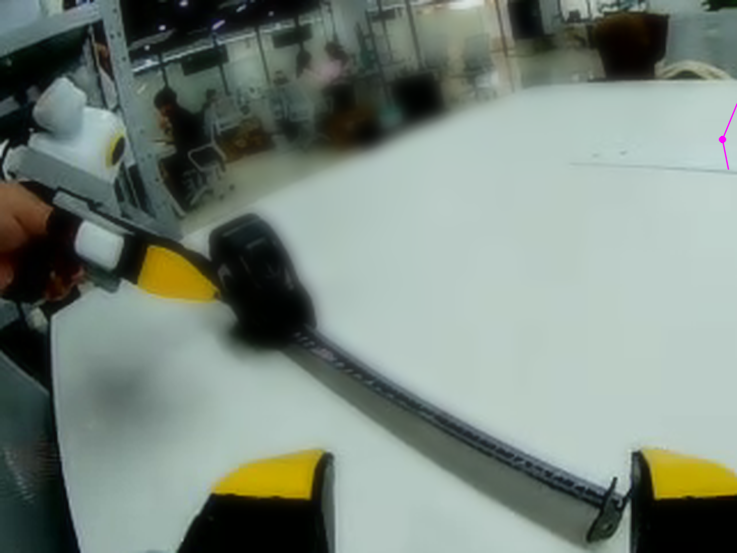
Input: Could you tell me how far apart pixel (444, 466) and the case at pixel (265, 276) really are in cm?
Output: About 18.4 centimeters
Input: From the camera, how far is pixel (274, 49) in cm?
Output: About 561.7 centimeters
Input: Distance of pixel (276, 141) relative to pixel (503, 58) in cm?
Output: About 281.4 centimeters
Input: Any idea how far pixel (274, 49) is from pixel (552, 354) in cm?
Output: About 623.2 centimeters
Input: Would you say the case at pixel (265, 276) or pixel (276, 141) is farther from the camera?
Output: Pixel (276, 141)
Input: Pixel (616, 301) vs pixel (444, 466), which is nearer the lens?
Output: Pixel (444, 466)
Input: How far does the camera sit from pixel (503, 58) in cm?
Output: About 474.9 centimeters
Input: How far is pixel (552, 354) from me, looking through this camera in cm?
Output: About 24.8 centimeters
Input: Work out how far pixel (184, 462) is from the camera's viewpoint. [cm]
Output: About 25.8 centimeters
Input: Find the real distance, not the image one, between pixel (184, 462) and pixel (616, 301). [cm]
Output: About 27.6 centimeters
